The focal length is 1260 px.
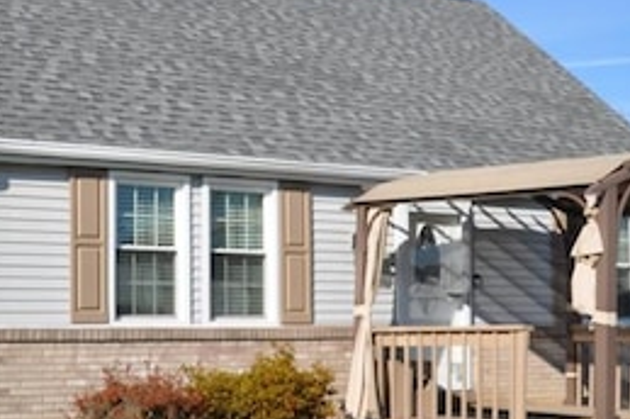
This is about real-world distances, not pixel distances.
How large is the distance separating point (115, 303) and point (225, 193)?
6.39 ft

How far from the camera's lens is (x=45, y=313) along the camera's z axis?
1313 cm

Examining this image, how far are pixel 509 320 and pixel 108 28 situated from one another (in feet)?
21.2

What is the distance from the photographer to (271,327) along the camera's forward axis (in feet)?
48.1

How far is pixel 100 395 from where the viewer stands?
41.3 ft

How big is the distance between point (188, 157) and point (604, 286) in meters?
4.71

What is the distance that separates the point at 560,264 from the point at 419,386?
4.00m

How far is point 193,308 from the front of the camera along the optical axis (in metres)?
14.2

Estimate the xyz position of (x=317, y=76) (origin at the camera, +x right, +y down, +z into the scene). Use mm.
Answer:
(22, -1806, 17388)

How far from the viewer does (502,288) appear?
662 inches

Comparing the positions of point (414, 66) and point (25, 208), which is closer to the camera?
point (25, 208)

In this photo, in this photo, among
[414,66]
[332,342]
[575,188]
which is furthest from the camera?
[414,66]

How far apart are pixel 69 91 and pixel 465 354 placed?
5.31 meters

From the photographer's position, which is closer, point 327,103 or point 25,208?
point 25,208

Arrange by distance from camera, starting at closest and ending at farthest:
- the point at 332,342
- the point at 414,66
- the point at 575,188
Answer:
the point at 575,188, the point at 332,342, the point at 414,66

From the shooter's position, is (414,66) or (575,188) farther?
(414,66)

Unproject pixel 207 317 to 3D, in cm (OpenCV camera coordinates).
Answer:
(-121, 123, 1426)

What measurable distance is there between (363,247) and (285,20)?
5572mm

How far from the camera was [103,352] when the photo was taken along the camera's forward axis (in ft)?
43.6

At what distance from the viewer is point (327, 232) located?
15349mm

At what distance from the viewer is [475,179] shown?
1377 centimetres

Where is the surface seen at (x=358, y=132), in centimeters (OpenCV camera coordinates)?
(54, -97, 1623)

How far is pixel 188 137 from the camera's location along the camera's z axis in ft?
47.2
